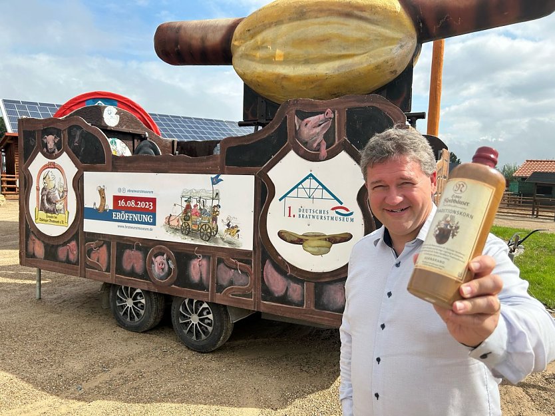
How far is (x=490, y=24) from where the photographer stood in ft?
11.3

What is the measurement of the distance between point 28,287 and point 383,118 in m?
6.08

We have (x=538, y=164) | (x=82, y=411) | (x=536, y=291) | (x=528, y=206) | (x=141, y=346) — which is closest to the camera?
(x=82, y=411)

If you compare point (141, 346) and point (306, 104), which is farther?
point (141, 346)

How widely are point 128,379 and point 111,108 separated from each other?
11.8 ft

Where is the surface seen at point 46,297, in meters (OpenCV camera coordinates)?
(-3.34, 1.29, 6.08)

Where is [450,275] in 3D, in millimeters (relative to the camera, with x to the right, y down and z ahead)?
(363, 141, 880)

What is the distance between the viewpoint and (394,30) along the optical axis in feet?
11.8

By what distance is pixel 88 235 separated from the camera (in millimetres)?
4762

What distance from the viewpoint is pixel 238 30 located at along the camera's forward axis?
13.8 ft

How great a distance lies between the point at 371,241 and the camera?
5.15ft

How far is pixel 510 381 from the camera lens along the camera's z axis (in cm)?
99

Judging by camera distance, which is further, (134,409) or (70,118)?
(70,118)

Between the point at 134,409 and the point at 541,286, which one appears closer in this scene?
the point at 134,409

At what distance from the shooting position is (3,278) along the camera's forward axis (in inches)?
280

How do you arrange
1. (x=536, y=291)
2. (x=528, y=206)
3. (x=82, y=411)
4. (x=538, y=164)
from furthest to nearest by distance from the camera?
(x=538, y=164)
(x=528, y=206)
(x=536, y=291)
(x=82, y=411)

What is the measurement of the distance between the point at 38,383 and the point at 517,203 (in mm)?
23304

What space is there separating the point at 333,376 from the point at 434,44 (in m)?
4.61

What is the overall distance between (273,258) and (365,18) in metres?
2.22

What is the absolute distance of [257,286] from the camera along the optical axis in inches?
147

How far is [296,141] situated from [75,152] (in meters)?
2.84

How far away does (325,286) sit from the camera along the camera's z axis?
346 cm

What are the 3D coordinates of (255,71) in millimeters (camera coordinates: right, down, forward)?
(-217, -1326, 4086)
